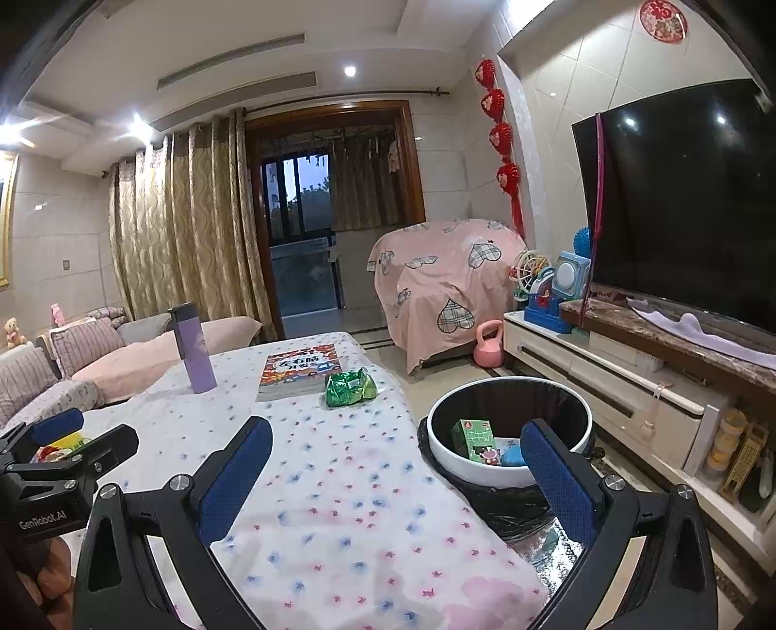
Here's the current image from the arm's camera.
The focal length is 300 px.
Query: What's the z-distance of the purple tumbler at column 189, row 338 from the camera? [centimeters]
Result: 52.0 centimeters from the camera.
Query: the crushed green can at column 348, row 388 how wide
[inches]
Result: Somewhere near 3.1 inches.
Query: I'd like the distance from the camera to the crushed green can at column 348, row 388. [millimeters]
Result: Around 471 millimeters.
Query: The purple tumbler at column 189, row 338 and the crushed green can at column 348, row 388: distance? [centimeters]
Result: 36.8 centimeters
